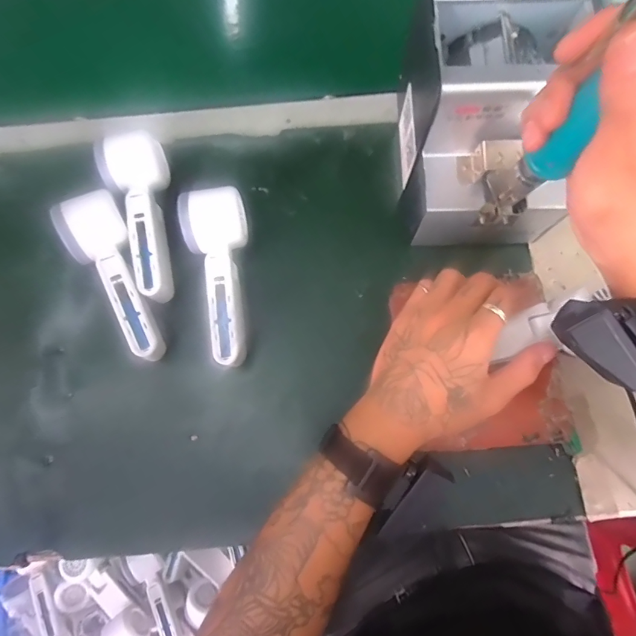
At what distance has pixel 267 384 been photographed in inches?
16.01

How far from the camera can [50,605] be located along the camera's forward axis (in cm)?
64.2

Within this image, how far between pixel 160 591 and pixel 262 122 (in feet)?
2.208

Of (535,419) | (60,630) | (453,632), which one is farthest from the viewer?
(60,630)

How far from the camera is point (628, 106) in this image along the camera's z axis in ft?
0.615

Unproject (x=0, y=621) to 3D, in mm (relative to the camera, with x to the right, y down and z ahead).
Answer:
(-491, 470, 650)

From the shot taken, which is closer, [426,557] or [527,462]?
[527,462]

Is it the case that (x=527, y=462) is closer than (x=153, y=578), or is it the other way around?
(x=527, y=462)

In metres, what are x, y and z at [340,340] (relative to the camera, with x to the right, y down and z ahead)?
(0.021, 0.022, 0.408)

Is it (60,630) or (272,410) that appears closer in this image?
(272,410)

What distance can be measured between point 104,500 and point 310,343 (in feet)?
0.764

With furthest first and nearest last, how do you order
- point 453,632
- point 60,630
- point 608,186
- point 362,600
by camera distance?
1. point 60,630
2. point 362,600
3. point 453,632
4. point 608,186

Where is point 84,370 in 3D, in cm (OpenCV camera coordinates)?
(-22.2, 5.0, 39.8)

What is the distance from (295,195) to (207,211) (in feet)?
0.316

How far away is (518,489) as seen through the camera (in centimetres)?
36.6

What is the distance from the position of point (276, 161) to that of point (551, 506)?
41.3cm

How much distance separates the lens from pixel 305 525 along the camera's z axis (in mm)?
297

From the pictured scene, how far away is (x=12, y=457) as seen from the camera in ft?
1.235

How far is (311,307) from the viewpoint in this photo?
1.357 ft

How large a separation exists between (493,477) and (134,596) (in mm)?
581

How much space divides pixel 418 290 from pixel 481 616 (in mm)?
324

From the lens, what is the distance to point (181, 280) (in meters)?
0.421

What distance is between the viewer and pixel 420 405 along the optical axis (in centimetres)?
30.5
